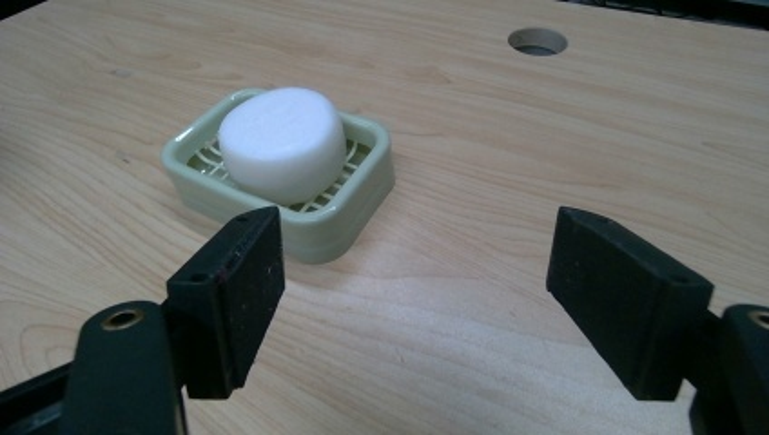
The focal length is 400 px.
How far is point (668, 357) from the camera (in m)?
0.07
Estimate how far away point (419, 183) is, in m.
0.24
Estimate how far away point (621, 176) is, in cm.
23.6
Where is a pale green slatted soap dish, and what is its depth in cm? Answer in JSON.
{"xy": [321, 222], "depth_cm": 18.9}
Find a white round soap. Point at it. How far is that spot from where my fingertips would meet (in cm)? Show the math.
Where the fingertips would meet: at (414, 247), depth: about 11.2 cm
White round soap: at (282, 133), depth: about 20.0 cm
Forward = object depth - fingertip depth = 20.0 - 11.2 = 8.8 cm
Right of the fingertips: about -6.0 cm
Down from the fingertips: about -5.2 cm
Total distance = sqrt(forward^2 + right^2 + down^2) = sqrt(8.8^2 + (-6.0)^2 + (-5.2)^2) = 11.9 cm
